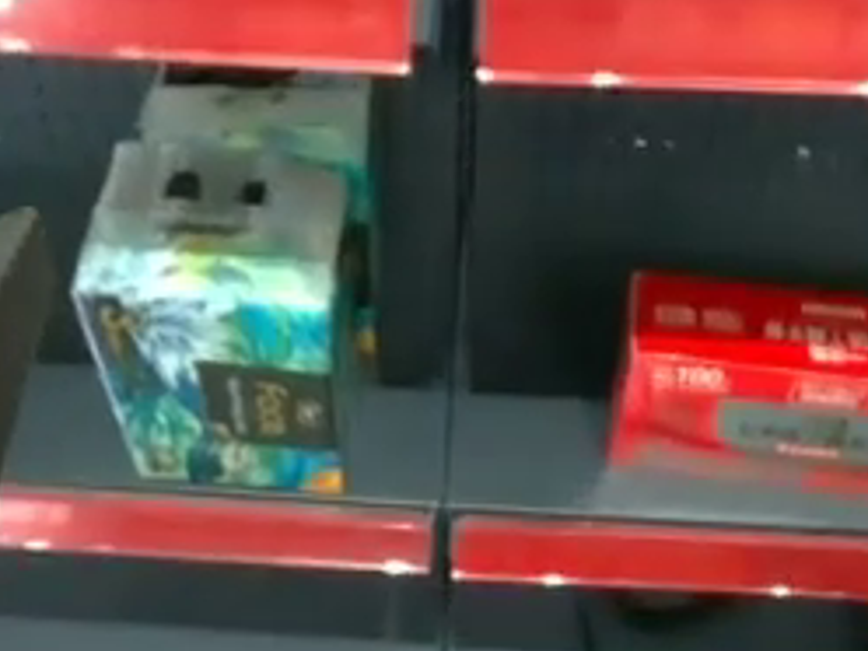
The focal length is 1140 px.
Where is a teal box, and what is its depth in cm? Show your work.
Location: (211, 295)
Endpoints: (82, 318), (344, 318)
Size in the image = 344 - 82 = 262 px
True size ≈ 13.9 cm
Depth = focal length * true size / size in the image = 1140 * 13.9 / 262 = 60.5 cm
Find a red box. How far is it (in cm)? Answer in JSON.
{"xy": [778, 379], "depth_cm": 66.4}
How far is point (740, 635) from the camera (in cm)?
105.4
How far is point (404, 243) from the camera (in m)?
0.853
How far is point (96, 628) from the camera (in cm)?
103.2
